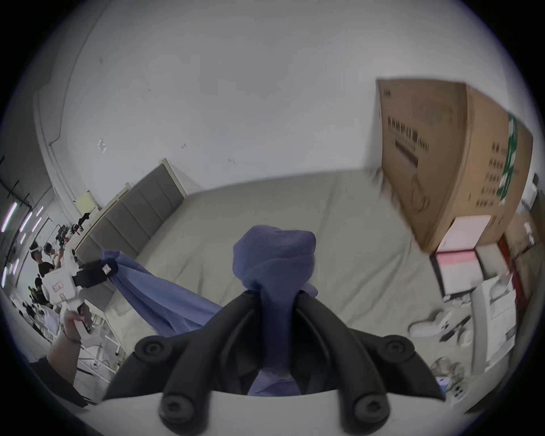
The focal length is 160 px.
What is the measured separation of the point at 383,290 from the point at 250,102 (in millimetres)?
964

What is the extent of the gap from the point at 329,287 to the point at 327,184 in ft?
1.59

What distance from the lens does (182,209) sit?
96.1 centimetres

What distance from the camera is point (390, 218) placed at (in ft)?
1.55

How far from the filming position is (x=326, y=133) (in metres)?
0.74

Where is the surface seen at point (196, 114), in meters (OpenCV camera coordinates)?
(-0.453, -0.622, 0.768)

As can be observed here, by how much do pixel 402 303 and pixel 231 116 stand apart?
1.07m

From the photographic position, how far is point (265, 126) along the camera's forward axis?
0.78 meters

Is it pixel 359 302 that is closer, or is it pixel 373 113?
pixel 359 302

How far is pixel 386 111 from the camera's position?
1.575 ft

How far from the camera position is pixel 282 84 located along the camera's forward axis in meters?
0.61

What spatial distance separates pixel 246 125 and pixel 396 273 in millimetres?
942

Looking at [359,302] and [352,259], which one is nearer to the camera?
[359,302]

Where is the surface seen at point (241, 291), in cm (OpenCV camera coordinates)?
(-9.1, 21.8, 44.3)

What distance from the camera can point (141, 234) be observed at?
83.6 cm

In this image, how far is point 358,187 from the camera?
636 mm

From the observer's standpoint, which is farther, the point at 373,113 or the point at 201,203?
the point at 201,203

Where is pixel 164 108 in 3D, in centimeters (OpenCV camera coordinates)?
(-71.1, -72.3, 73.5)

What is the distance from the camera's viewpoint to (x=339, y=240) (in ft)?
1.57

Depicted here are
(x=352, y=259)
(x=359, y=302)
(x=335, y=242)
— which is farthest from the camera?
(x=335, y=242)

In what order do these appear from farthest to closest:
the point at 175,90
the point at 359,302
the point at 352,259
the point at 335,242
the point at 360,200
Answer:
the point at 175,90
the point at 360,200
the point at 335,242
the point at 352,259
the point at 359,302

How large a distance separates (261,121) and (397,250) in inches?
33.28

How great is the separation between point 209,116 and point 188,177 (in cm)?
52.3
